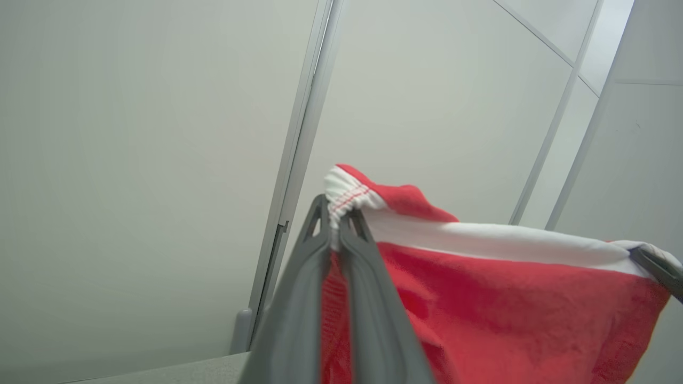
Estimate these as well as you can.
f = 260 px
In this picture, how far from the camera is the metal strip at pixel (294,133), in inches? 24.5
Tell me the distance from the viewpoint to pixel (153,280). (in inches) 22.6
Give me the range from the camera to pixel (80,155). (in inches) 18.1
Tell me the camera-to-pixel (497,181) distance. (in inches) 39.8
